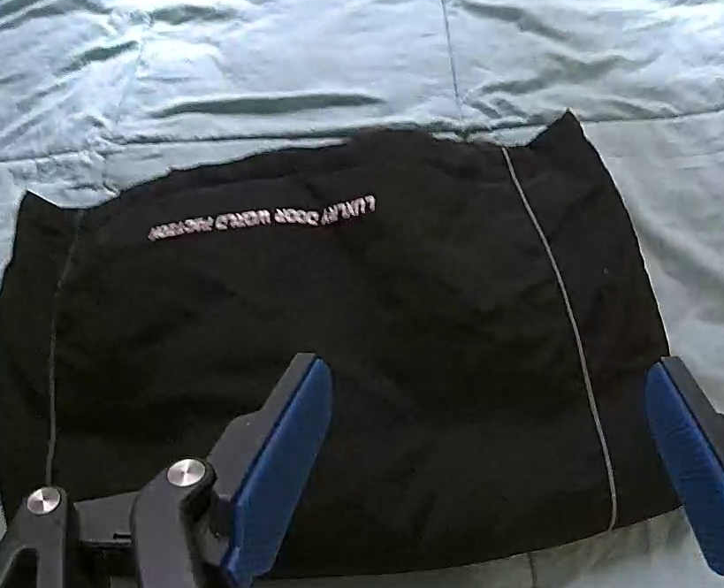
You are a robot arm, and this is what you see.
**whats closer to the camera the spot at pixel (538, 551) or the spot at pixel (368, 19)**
The spot at pixel (538, 551).

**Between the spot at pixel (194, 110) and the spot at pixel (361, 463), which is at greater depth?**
The spot at pixel (194, 110).

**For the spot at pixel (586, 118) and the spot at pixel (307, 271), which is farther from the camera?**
The spot at pixel (586, 118).

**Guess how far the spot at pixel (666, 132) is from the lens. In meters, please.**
0.448 m.

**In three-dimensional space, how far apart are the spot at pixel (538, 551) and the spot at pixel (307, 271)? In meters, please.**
0.255 m.

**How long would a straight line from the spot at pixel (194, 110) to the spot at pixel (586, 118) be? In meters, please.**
0.410 m.

